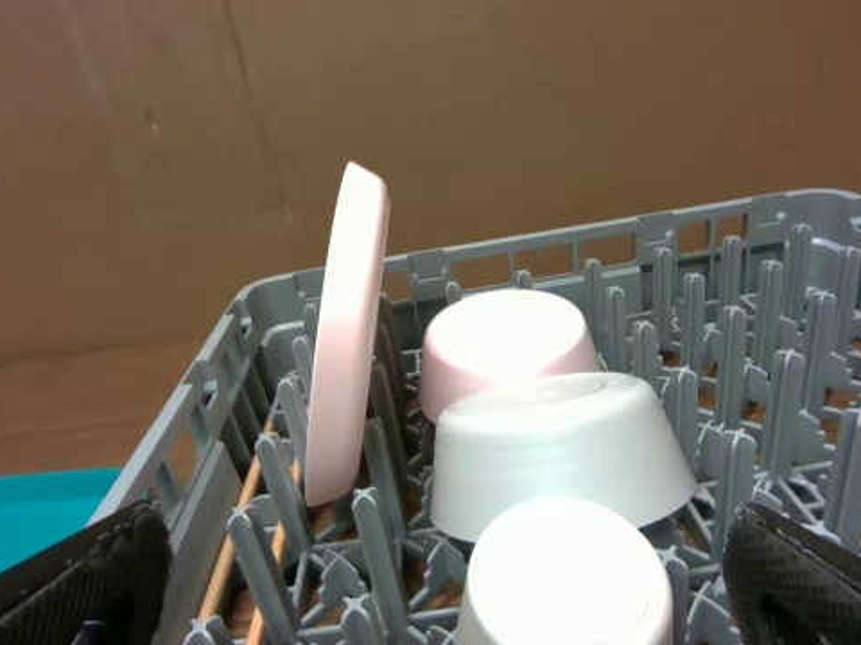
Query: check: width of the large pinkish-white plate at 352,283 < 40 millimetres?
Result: yes
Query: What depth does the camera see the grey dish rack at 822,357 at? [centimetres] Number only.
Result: 39
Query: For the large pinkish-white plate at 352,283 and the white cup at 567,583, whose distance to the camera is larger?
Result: large pinkish-white plate
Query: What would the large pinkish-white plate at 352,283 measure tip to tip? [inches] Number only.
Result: 6
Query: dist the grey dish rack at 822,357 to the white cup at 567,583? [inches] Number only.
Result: 13
